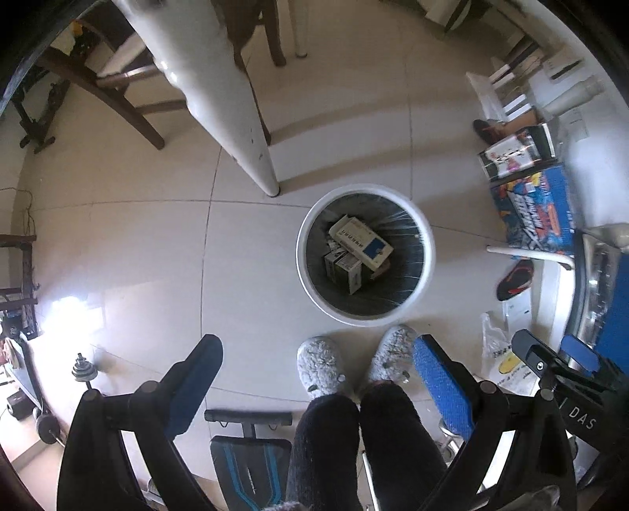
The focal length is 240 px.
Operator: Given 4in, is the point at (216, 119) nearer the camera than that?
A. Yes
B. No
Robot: B. No
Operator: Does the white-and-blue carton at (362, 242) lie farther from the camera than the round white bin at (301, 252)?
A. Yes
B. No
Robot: A. Yes
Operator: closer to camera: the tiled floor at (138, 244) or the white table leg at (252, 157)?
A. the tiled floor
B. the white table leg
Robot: B. the white table leg
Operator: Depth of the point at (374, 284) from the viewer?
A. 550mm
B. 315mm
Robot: A. 550mm
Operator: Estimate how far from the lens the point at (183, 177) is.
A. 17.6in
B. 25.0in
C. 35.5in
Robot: B. 25.0in
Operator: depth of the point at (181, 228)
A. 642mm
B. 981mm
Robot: A. 642mm
